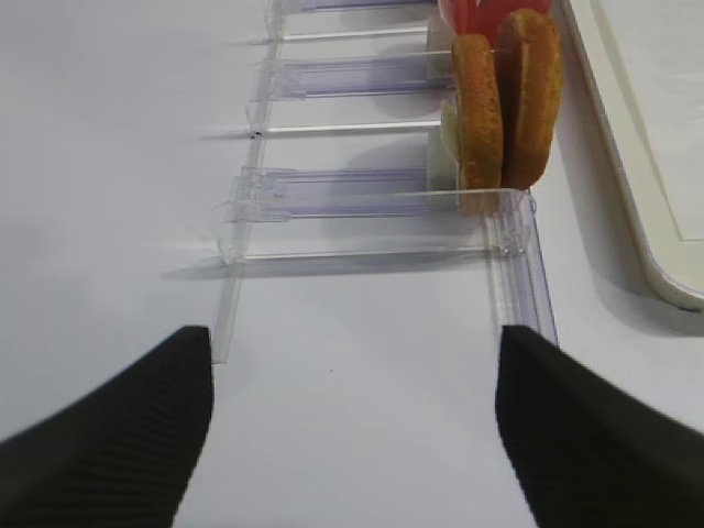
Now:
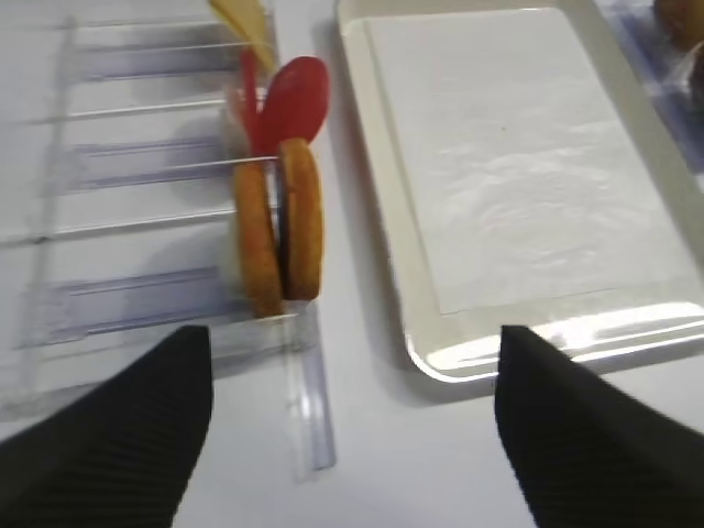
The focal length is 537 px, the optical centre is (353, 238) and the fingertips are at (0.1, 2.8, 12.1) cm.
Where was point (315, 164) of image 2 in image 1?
[552, 22]
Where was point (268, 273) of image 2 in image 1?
[493, 130]
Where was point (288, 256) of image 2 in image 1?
[517, 113]
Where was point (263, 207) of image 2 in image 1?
[489, 61]
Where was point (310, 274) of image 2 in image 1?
[540, 140]
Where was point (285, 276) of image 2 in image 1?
[509, 140]
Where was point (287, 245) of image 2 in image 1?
[516, 101]
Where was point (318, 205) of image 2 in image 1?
[557, 55]
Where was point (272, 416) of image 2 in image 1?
[475, 314]
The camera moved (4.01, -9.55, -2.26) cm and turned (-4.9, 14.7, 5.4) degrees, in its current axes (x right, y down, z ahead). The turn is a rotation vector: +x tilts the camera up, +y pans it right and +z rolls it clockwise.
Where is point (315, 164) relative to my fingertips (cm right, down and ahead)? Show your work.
In image 1: (552, 22)
Lens distortion: small
Corrected for the turn = (552, 22) rotated by (4.9, -14.7, -5.4) degrees = (388, -31)
Parallax in y = -31 − 164 = -195 px
Pixels from centre = -31 − 238 = -269 px
Depth = (focal length × move down − pixels from centre × move ahead) ÷ parallax = (537 × (-9.55) − (-269) × (-2.26)) ÷ (-195) = (-5128.35 − 607.94) ÷ (-195) = -5736.29 ÷ (-195) = 29.4 cm
Right of the camera = (x − centre x) × depth ÷ focal length = (315 − 353) × 29.4 ÷ 537 = -2.1 cm
Down from the camera = (y − centre y) × depth ÷ focal length = (164 − 238) × 29.4 ÷ 537 = -4.1 cm
From the fingertips = (right, down, depth) − fingertips = (-2.1, -4.1, 29.4) − (0.1, 2.8, 12.1) = (-2.2, -6.9, 17.3) cm
Between the fingers? no
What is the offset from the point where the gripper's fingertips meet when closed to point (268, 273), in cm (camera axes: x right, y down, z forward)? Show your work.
In image 1: (493, 130)
Lens distortion: small
Corrected for the turn = (493, 130) rotated by (4.9, -14.7, -5.4) degrees = (341, 79)
Parallax in y = 79 − 273 = -194 px
Pixels from centre = 79 − 238 = -159 px
Depth = (focal length × move down − pixels from centre × move ahead) ÷ parallax = (537 × (-9.55) − (-159) × (-2.26)) ÷ (-194) = (-5128.35 − 359.34) ÷ (-194) = -5487.69 ÷ (-194) = 28.3 cm
Right of the camera = (x − centre x) × depth ÷ focal length = (268 − 353) × 28.3 ÷ 537 = -4.5 cm
Down from the camera = (y − centre y) × depth ÷ focal length = (273 − 238) × 28.3 ÷ 537 = 1.8 cm
From the fingertips = (right, down, depth) − fingertips = (-4.5, 1.8, 28.3) − (0.1, 2.8, 12.1) = (-4.6, -1.0, 16.2) cm
Between the fingers? no
